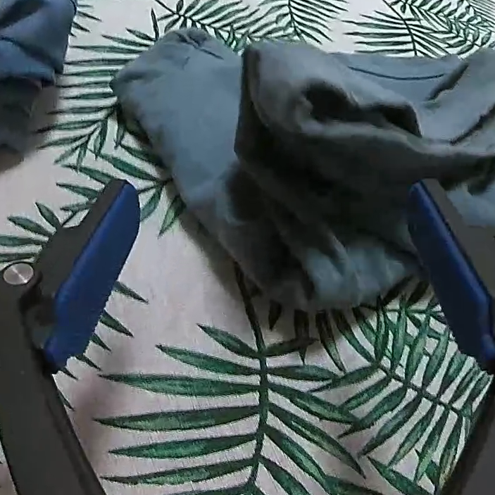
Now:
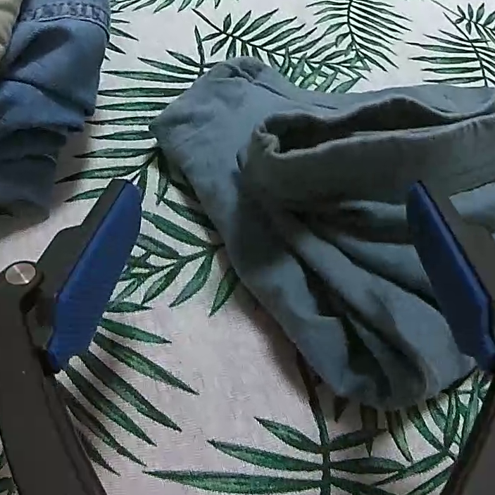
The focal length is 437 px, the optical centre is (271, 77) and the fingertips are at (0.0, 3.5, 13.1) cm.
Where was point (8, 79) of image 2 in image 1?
out of view
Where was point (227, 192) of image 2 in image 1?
[175, 135]
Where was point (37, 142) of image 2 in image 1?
[16, 92]
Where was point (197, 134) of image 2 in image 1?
[148, 88]
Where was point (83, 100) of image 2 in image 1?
[54, 58]
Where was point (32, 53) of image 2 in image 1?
[13, 17]
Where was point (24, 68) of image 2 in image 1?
[6, 28]
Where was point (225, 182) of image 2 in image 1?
[173, 127]
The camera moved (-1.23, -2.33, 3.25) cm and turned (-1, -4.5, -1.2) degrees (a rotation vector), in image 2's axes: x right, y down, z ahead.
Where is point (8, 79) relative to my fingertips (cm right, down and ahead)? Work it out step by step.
Match in image 1: out of view, so can't triangulate
Depth by eye ≈ 13.5 cm
Right of the camera ≈ -9.4 cm
Down from the camera ≈ 0.1 cm
From the fingertips = (right, down, depth) − fingertips = (-9.4, 0.1, 13.5) − (0.0, 3.5, 13.1) = (-9.4, -3.4, 0.4) cm
Would the fingertips close on that exact spot? no
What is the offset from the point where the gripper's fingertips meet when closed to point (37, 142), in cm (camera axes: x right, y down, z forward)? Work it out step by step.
Match in image 1: (16, 92)
Lens distortion: too large to triangulate
Depth by eye ≈ 14.6 cm
Right of the camera ≈ -8.8 cm
Down from the camera ≈ 2.4 cm
From the fingertips = (right, down, depth) − fingertips = (-8.8, 2.4, 14.6) − (0.0, 3.5, 13.1) = (-8.8, -1.1, 1.5) cm
Would the fingertips close on that exact spot? no
